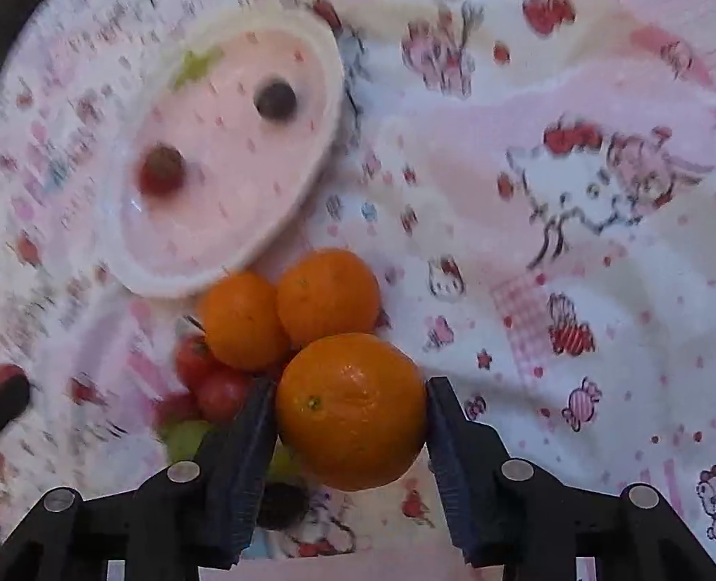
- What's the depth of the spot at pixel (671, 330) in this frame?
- 4.6 in
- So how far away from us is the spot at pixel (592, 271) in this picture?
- 5.2 in
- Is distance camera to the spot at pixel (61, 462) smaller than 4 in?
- No
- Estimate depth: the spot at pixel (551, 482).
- 2.8 in
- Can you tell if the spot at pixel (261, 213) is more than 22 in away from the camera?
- No
